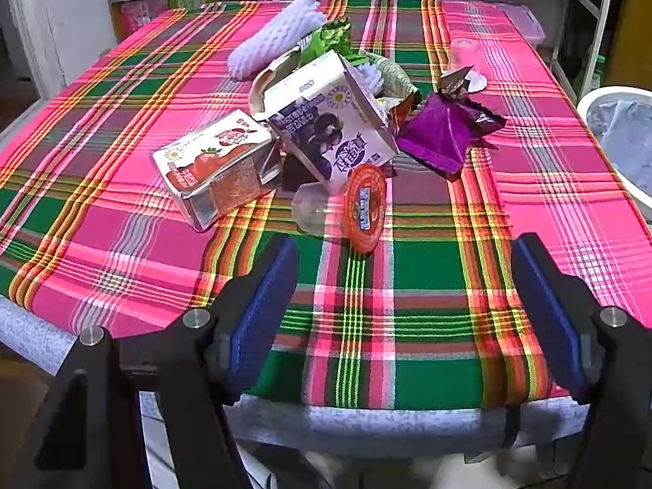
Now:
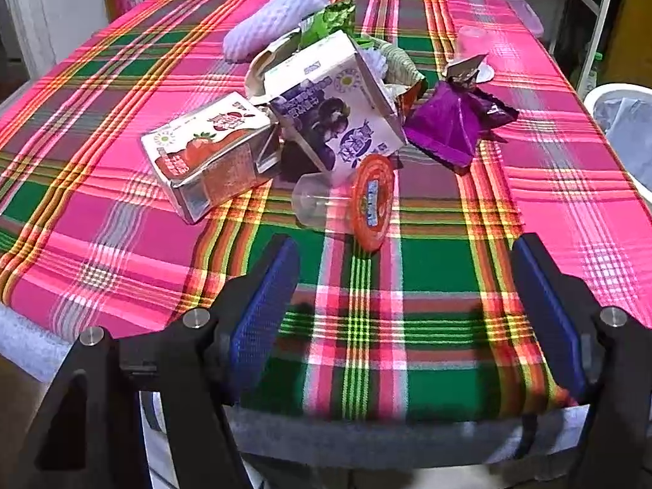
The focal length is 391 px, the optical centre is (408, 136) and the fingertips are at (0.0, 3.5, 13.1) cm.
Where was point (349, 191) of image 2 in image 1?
[343, 199]
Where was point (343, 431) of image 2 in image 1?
[340, 419]
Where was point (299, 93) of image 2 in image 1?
[295, 110]
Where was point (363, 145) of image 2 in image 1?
[357, 156]
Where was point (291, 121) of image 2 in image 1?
[289, 136]
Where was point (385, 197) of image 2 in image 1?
[377, 203]
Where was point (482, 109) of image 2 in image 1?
[471, 118]
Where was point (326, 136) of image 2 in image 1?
[322, 149]
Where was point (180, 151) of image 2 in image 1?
[189, 165]
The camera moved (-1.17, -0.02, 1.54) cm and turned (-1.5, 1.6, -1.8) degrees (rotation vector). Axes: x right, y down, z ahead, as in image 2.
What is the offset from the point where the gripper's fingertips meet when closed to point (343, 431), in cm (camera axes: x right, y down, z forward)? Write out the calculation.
In image 1: (340, 419)
Lens distortion: too large to triangulate
Depth ~ 11.8 cm
Right of the camera ~ -2.5 cm
Down from the camera ~ 11.5 cm
Offset = (right, down, depth) - fingertips = (-2.5, 11.5, 11.8) - (0.0, 3.5, 13.1) = (-2.5, 8.0, -1.3) cm
Would closing now pinch that exact spot? no
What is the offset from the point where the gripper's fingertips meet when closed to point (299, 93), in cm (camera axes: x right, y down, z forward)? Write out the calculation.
In image 1: (295, 110)
Lens distortion: small
Without the rotation = (295, 110) rotated by (1.5, -1.6, 1.8) degrees = (284, 96)
Shift in x = 284 - 299 = -15 px
Pixels from centre = 284 - 408 = -124 px
Depth = (focal length * move right - pixels from centre * move ahead) / shift = (391 * (-1.17) - (-124) * 1.54) / (-15) = (-457.47 - (-190.96)) / (-15) = -266.51 / (-15) = 17.8 cm
Right of the camera ~ -5.1 cm
Down from the camera ~ -2.0 cm
Offset = (right, down, depth) - fingertips = (-5.1, -2.0, 17.8) - (0.0, 3.5, 13.1) = (-5.1, -5.5, 4.7) cm
Would closing now pinch that exact spot? no
